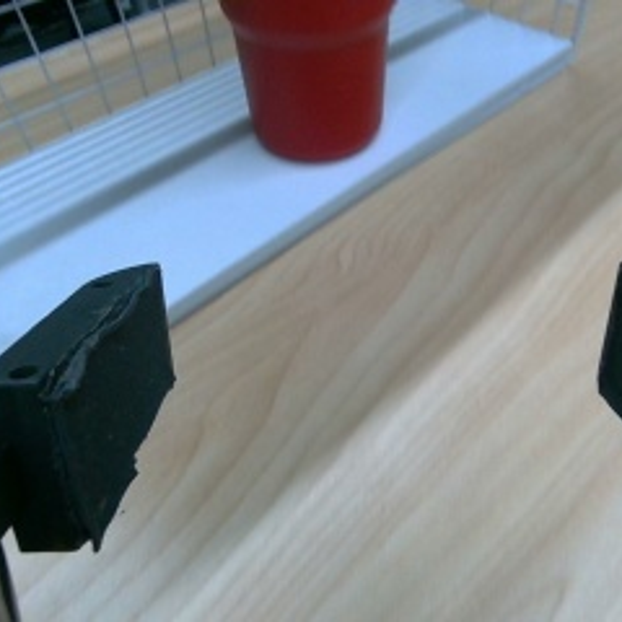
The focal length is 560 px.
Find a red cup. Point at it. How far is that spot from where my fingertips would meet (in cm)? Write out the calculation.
Where the fingertips would meet: pixel (372, 286), depth: about 10.8 cm
Red cup: pixel (309, 71), depth: about 26.2 cm
Forward = object depth - fingertip depth = 26.2 - 10.8 = 15.4 cm
Right of the fingertips: about -2.2 cm
Down from the fingertips: about -10.7 cm
Total distance = sqrt(forward^2 + right^2 + down^2) = sqrt(15.4^2 + (-2.2)^2 + (-10.7)^2) = 18.9 cm
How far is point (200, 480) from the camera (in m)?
0.204
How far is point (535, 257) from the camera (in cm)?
26.9
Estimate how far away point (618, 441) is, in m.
0.209
